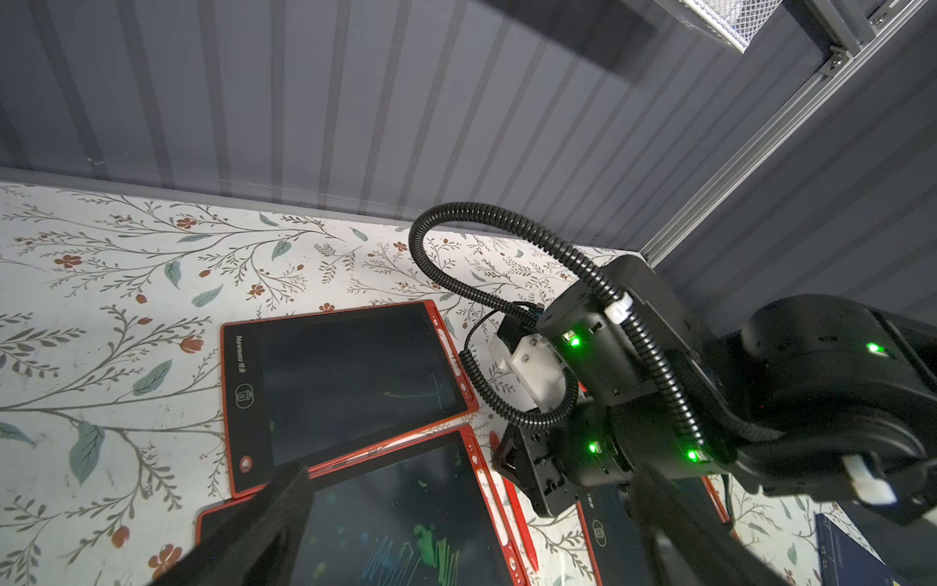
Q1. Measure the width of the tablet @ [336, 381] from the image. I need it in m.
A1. 0.143 meters

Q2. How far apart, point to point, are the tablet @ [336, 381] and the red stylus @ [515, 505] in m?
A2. 0.201 meters

